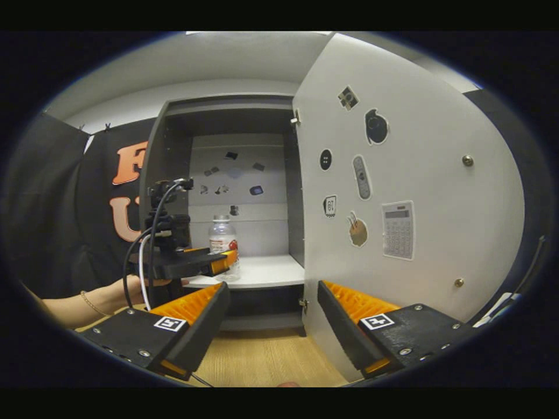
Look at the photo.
the point at [401, 316] distance to camera: 0.064 m
range the point at [401, 316] to the point at [297, 272]: 0.336 m
the point at [297, 272] depth: 0.386 m
sensor-to-point at [246, 159] distance: 0.593 m
d_depth(the point at [262, 281], the point at [170, 316]): 0.263 m
sensor-to-point at [229, 161] distance: 0.583 m
